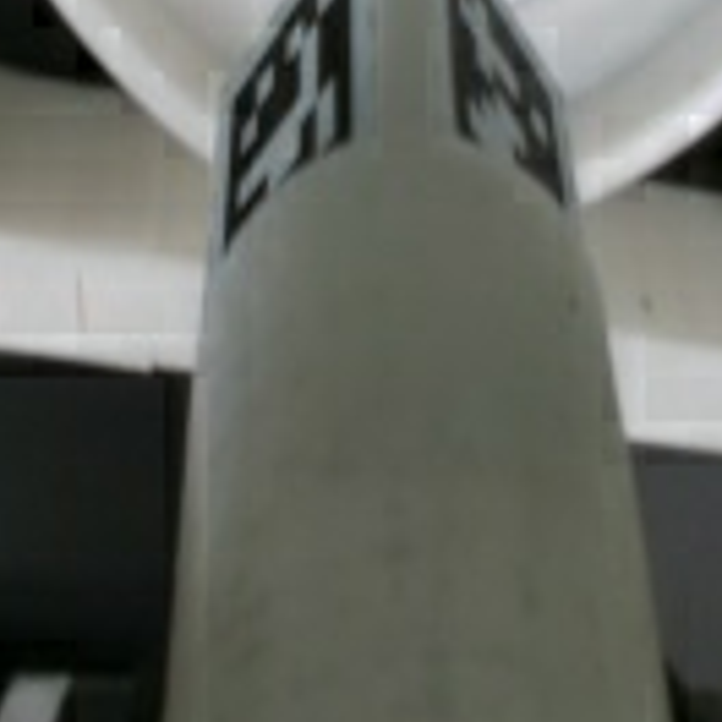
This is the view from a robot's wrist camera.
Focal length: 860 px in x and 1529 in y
Estimate depth: the surface at (653,161). Give it in inches. A rough figure will do.

8 inches

So how far away from us is the surface at (670,41) in this picture in inches? A rough figure will do.

7 inches

How far is the surface at (445,555) from me, looking through this camera in inches? A rough figure will do.

3 inches

Distance of the surface at (451,243) from camera < 2.4 inches?

no

I'm wondering how far the surface at (451,243) is from the surface at (653,161). Give it in inches. A rough figure will do.

5 inches

Say how far the surface at (500,544) is from the surface at (8,533). Give it in inches. A rough figure will do.

10 inches

Tell me which of the surface at (8,533) and the surface at (456,691) is more distant from the lens.

the surface at (8,533)

